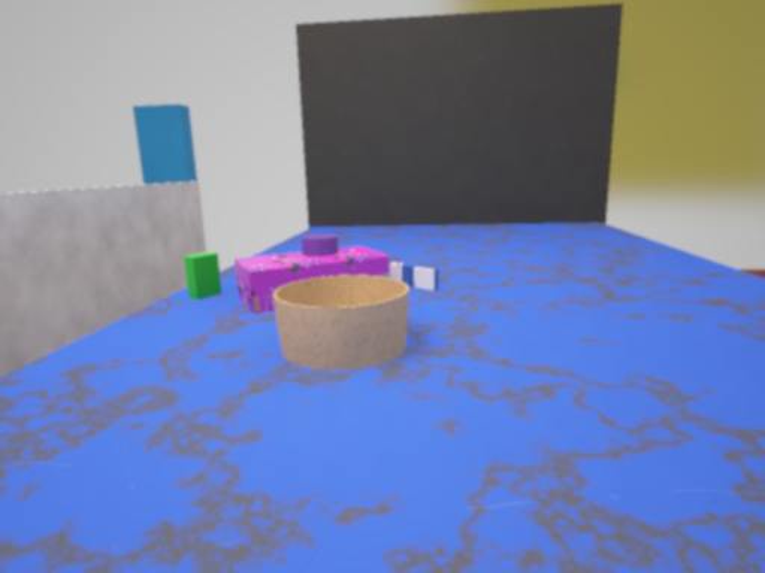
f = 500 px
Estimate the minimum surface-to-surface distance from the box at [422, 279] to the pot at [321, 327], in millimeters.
155

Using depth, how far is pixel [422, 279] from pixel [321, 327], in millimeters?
275

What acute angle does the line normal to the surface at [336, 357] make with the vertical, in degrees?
84

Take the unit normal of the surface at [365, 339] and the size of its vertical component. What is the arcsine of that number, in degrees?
4

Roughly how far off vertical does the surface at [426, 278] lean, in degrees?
0

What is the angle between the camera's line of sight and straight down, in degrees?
77

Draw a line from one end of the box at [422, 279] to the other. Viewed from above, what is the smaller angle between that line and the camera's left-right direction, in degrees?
42

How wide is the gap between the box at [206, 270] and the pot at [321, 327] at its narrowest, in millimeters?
203

